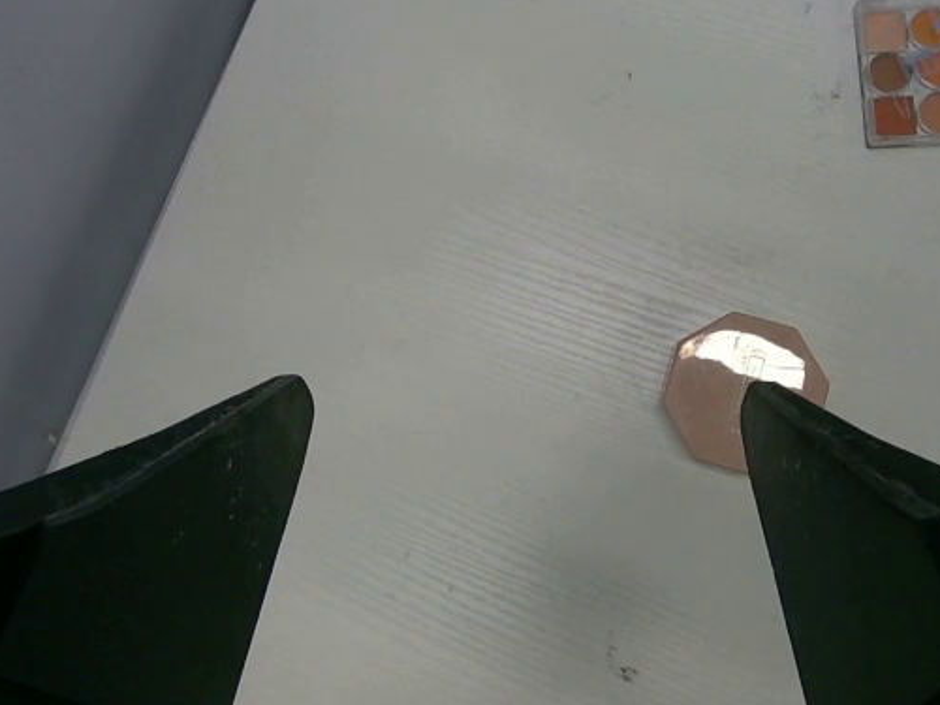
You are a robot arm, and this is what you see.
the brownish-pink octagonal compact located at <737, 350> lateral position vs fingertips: 8.0cm to the right
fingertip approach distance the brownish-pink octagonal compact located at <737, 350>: 9.5cm
